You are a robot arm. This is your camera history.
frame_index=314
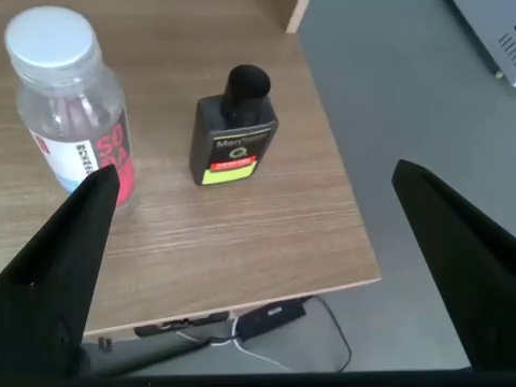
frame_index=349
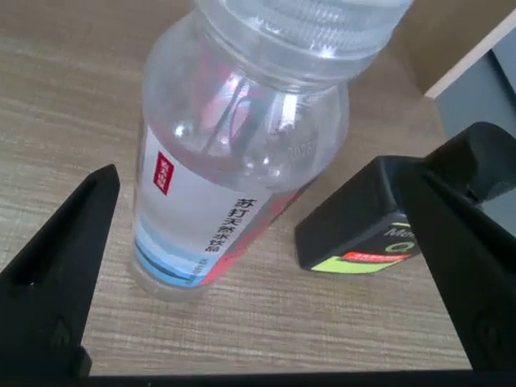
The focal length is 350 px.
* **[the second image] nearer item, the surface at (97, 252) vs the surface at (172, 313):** The surface at (97, 252)
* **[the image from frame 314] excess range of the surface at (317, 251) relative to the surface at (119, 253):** 57 mm
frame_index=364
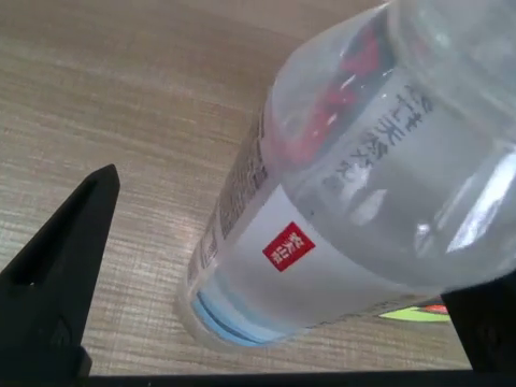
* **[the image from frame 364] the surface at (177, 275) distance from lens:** 199 mm
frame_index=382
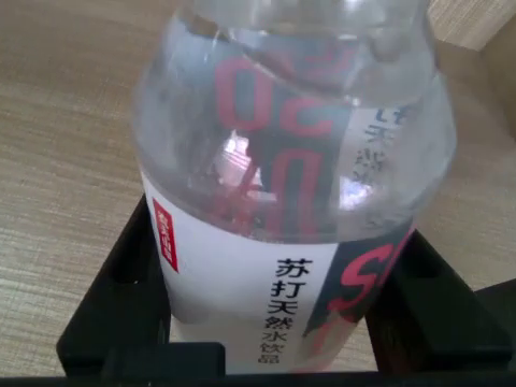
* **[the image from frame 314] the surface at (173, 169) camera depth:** 363 mm
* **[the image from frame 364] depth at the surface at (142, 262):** 196 mm
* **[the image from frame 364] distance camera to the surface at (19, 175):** 193 mm
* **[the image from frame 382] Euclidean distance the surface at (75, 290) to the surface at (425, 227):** 248 mm
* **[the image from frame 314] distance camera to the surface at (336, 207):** 396 mm
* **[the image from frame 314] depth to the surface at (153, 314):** 298 mm
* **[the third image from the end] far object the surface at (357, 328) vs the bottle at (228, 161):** The surface at (357, 328)
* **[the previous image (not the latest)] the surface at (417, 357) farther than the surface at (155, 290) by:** 34 mm
